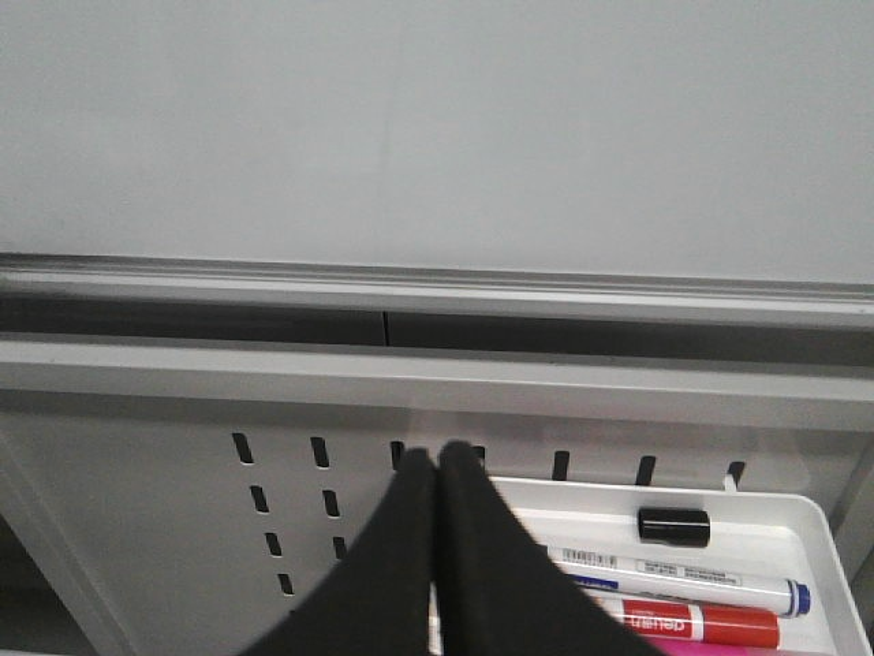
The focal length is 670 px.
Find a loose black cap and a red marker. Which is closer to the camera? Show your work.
Loose black cap: pixel (672, 525), depth ≈ 31.9 cm
Red marker: pixel (697, 625), depth ≈ 28.4 cm
Depths: 28.4 < 31.9
Answer: red marker
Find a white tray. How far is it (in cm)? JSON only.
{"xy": [820, 548], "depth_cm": 30.4}
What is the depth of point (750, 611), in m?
0.289
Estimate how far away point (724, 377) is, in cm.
28.2
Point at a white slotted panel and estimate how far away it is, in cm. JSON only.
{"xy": [138, 520], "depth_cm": 39.6}
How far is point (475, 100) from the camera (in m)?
0.214
